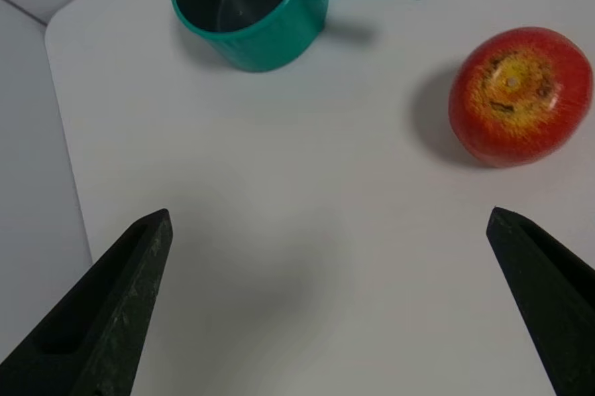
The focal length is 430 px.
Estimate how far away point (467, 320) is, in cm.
29.1
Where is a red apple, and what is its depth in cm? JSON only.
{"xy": [522, 85], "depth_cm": 23.0}
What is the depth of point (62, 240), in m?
0.395
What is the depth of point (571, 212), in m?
0.276
